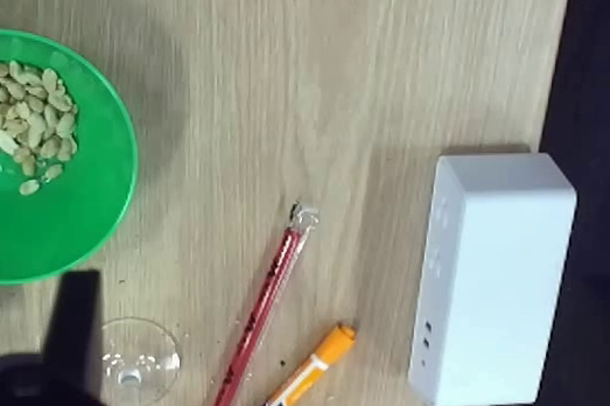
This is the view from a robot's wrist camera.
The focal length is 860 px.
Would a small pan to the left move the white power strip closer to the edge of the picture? yes
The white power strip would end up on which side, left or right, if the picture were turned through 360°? right
